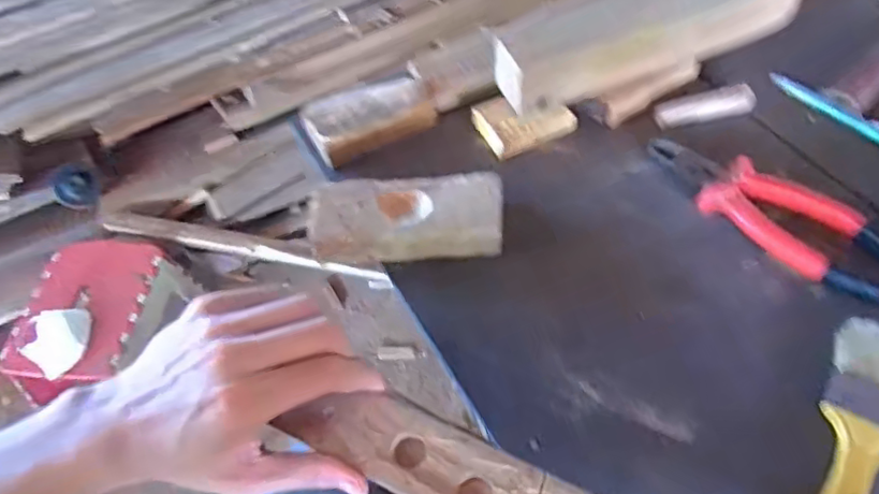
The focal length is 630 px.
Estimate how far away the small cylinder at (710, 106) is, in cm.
51.1
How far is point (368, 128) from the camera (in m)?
0.513
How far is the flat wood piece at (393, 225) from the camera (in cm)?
46.1
